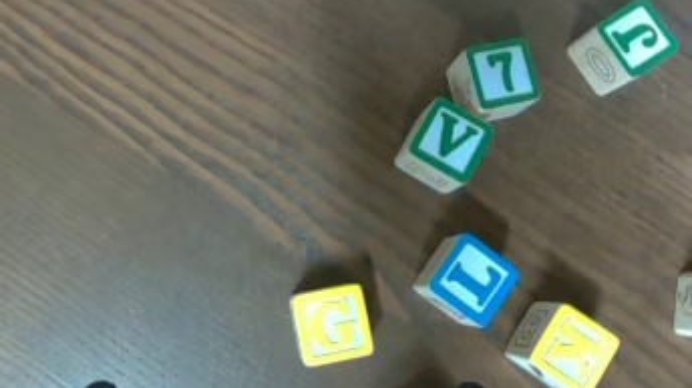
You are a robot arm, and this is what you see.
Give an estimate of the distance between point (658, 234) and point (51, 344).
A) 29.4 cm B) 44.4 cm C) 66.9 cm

A) 29.4 cm

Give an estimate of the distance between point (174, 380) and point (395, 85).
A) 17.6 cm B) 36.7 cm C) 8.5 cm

A) 17.6 cm

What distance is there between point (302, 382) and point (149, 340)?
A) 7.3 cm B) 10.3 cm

A) 7.3 cm

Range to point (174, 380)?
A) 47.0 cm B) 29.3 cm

B) 29.3 cm

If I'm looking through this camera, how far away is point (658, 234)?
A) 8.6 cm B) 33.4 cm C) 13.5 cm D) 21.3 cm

B) 33.4 cm

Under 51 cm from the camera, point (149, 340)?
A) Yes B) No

A) Yes

